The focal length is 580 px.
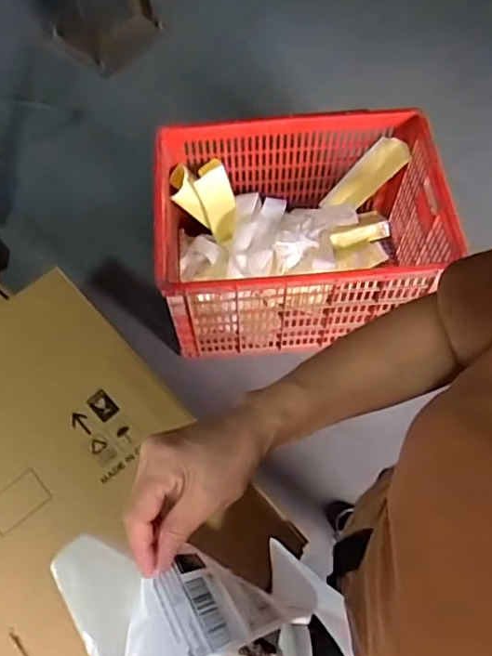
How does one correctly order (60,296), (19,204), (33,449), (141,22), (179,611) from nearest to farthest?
(179,611) → (33,449) → (60,296) → (19,204) → (141,22)

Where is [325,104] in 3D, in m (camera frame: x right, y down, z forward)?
(0.303, -0.858, 2.207)

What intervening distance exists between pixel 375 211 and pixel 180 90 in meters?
0.873

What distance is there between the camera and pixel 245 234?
1.514 m

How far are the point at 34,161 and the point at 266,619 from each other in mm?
1758

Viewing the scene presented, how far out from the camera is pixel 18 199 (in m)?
1.760

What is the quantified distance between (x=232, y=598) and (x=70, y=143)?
71.23 inches

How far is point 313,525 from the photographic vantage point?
4.392 feet

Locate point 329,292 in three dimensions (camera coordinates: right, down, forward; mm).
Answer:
(191, -82, 1320)

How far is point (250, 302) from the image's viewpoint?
1321 mm

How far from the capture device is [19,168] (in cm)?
181.4

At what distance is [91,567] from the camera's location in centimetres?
45.6

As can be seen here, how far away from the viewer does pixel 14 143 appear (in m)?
1.824

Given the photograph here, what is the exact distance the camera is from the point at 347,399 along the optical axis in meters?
0.458

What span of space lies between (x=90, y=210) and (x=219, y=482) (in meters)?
1.622

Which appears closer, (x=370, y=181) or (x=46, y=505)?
(x=46, y=505)

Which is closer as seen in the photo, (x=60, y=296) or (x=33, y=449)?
(x=33, y=449)

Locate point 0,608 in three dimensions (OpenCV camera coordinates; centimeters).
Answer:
(-23.9, 27.3, 56.7)

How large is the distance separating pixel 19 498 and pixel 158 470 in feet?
0.988

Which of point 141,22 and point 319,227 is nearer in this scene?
point 319,227

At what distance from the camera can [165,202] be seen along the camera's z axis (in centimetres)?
140.1

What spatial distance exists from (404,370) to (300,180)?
1.233 meters

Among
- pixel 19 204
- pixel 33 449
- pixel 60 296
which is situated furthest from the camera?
pixel 19 204
